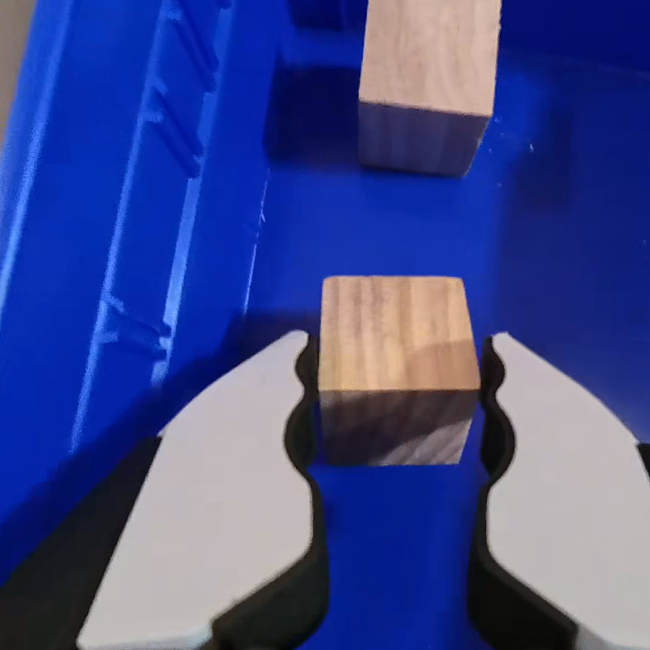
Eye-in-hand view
[request] Depth to the surface at [253, 585], please.
(A) 6.8 centimeters (B) 2.2 centimeters (C) 3.9 centimeters
[reply] (A)
[request] whats closer to the camera the wooden cube at [396, 339] or the surface at [365, 487]
(A) the wooden cube at [396, 339] (B) the surface at [365, 487]
[reply] (A)
[request] Using depth, how far is the wooden cube at [396, 339] from the surface at [124, 6]?
(A) 12.3 centimeters (B) 18.5 centimeters (C) 8.2 centimeters (D) 27.8 centimeters
[reply] (C)
[request] Give me the depth of the surface at [172, 323].
(A) 24.0 centimeters (B) 41.0 centimeters (C) 70.0 centimeters (D) 14.0 centimeters
[reply] (D)
